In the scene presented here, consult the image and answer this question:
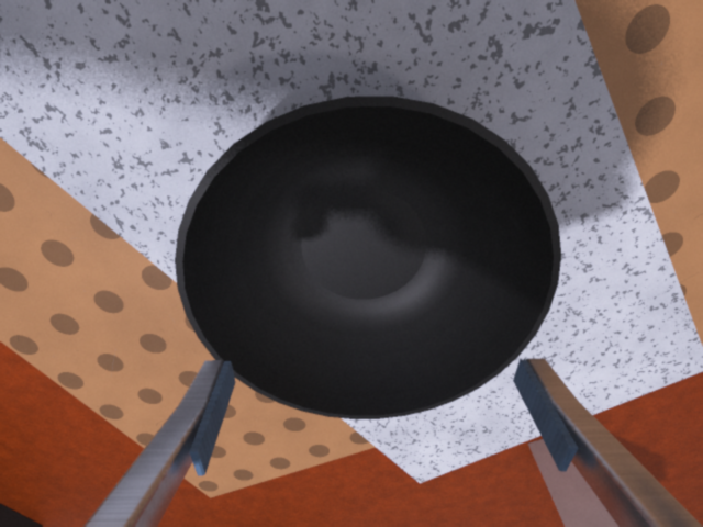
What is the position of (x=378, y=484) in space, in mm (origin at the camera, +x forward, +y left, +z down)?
(1596, -118, 967)

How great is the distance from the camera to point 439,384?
0.617 ft

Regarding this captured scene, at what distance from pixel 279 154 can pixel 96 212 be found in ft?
0.361

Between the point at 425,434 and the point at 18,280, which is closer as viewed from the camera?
the point at 18,280

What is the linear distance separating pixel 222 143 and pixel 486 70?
11.8 centimetres

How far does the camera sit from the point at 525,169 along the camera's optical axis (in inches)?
4.87

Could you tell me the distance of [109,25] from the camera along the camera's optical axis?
143mm

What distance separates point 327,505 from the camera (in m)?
1.684

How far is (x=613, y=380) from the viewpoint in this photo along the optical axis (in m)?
0.245

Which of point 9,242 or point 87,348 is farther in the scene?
point 87,348

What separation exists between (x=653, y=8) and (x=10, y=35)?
0.827 feet

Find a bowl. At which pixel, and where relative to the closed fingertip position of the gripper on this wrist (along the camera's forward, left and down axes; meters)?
(368,257), offset (0.070, -0.001, -0.039)

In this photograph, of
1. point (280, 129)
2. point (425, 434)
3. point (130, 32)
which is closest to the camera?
point (280, 129)

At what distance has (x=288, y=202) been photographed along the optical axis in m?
0.172

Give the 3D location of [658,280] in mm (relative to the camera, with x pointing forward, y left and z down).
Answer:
(204, -172, 10)

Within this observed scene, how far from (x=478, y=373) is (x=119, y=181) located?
0.197 metres

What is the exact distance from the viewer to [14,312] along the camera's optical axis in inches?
8.53

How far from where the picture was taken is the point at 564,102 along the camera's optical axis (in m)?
0.158
